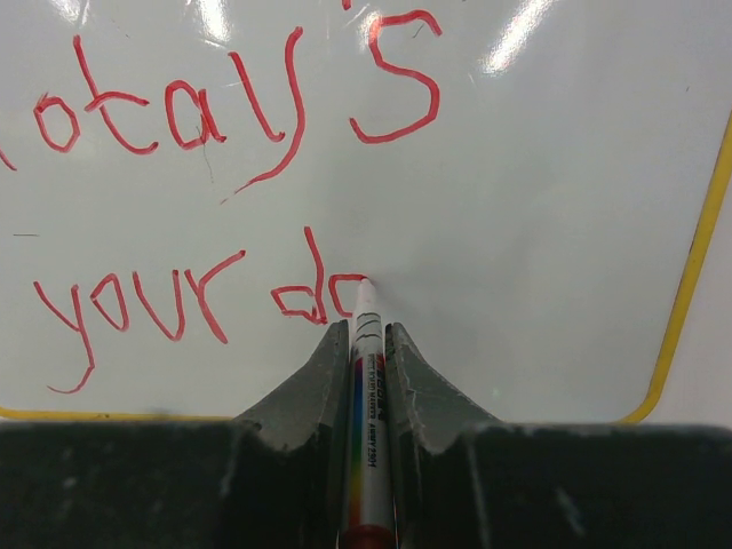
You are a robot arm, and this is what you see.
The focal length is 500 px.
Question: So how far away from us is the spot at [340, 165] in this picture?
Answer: It's roughly 185 mm from the lens.

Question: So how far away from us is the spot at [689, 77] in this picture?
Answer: It's roughly 159 mm from the lens.

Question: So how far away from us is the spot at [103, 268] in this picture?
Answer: It's roughly 217 mm from the lens.

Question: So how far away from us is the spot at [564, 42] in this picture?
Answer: It's roughly 158 mm from the lens.

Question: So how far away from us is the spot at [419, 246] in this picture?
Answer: It's roughly 198 mm from the lens.

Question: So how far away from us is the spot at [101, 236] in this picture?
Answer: It's roughly 210 mm from the lens.

